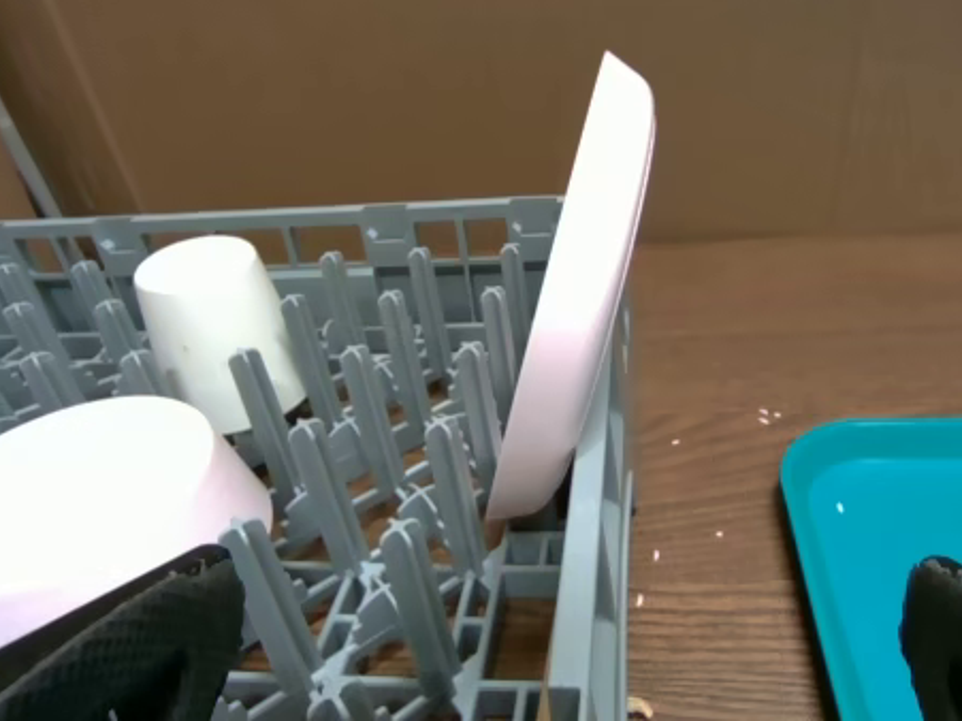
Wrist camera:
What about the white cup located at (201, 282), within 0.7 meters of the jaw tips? yep
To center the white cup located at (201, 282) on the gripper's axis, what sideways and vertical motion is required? 0.182 meters left and 0.051 meters down
